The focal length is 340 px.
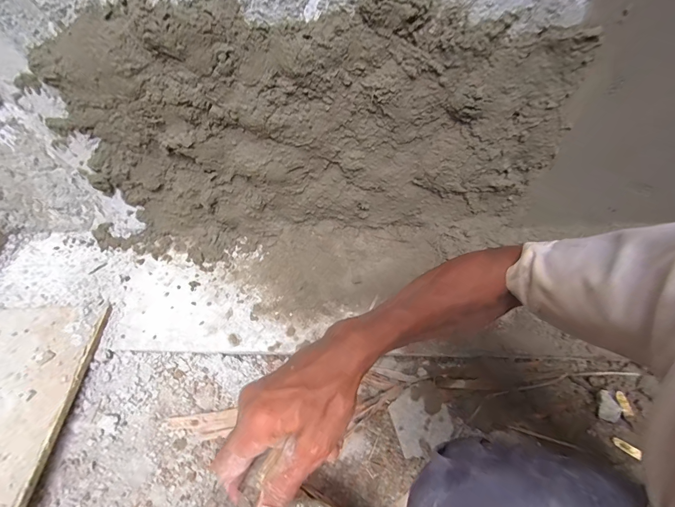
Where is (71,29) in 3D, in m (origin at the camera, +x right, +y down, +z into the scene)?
(-0.397, -0.334, 0.512)

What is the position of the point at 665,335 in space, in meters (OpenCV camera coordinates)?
(0.207, 0.052, 0.216)

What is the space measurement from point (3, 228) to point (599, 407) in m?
1.41

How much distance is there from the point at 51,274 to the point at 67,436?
40.0 cm

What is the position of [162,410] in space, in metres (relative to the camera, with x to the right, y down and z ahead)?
(-0.351, 0.313, 0.686)

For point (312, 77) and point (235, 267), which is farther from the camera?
point (235, 267)

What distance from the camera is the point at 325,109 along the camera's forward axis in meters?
0.59

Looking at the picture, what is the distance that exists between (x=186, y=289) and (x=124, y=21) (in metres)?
0.51

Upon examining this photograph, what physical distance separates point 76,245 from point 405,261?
82.8 cm

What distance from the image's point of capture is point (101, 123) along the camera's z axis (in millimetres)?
622

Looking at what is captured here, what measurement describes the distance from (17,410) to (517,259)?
34.53 inches

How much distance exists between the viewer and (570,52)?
1.656ft

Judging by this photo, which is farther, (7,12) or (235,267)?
(235,267)

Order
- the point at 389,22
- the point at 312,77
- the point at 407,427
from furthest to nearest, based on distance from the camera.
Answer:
the point at 407,427, the point at 312,77, the point at 389,22

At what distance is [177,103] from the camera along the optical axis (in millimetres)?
577

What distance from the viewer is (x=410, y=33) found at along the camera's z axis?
1.645 feet

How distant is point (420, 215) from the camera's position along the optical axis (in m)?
0.79

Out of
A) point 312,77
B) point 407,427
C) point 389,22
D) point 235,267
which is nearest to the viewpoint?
point 389,22

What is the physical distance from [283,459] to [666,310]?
0.898ft

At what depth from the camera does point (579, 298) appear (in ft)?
0.91

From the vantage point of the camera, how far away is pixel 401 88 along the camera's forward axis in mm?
560

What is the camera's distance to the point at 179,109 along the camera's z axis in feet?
1.93

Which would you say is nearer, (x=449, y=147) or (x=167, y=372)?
(x=449, y=147)
